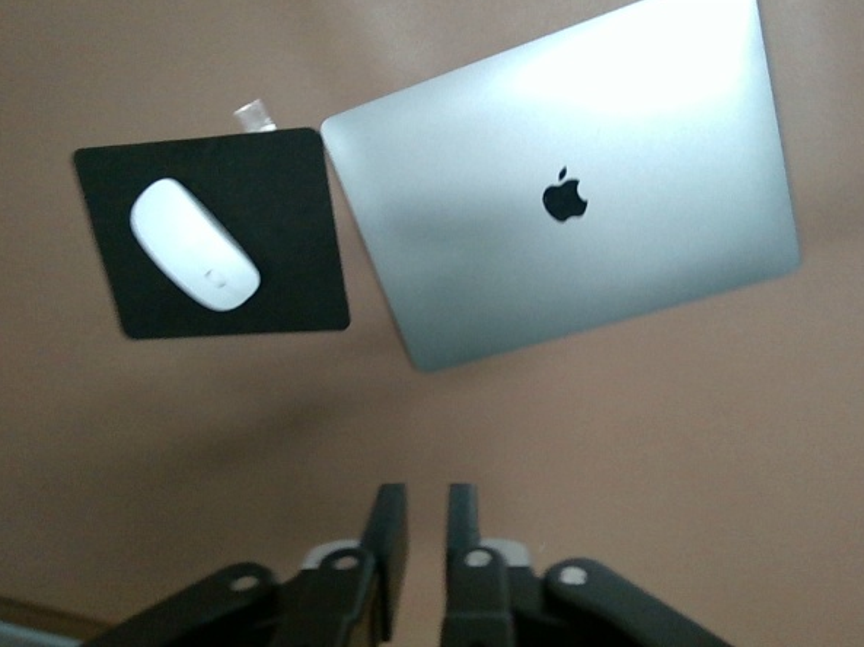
The laptop @ column 584, row 179: how far above or below the gripper axis, as the wrist camera sees it (cm)? Round it. Positive means down.
=> -13
For alignment with the laptop @ column 584, row 179, is a left correction of the hand required?
=> no
Teleop check — nudging the hand 30 cm forward, would it still be short of the laptop @ column 584, row 179?
=> no
